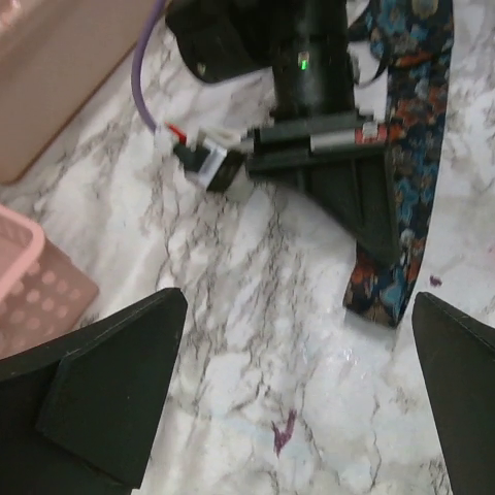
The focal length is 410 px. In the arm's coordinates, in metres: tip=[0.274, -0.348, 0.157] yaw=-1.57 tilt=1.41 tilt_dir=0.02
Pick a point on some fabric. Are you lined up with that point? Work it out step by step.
Fabric: pixel (409, 33)
Spot straight below the gripper: (321, 385)
Offset right in the image ≈ 0.094 m
Offset up in the image ≈ 0.319 m
Image right, in the arm's axes = (cos(yaw), sin(yaw)) = (cos(-1.57), sin(-1.57)) = (0.001, -1.000)
Image up, in the arm's axes = (-sin(yaw), cos(yaw)) = (1.000, 0.001)
Move = offset right × image right + offset up × image up = 0.094 × (0.001, -1.000) + 0.319 × (1.000, 0.001) = (0.319, -0.094) m
Goal = tip + move = (0.274, -0.348) + (0.319, -0.094) = (0.593, -0.442) m
Distance to move = √(0.319² + (-0.094)²) = 0.333 m
Lined up (within 0.02 m)? 0.333 ≥ 0.02, so no
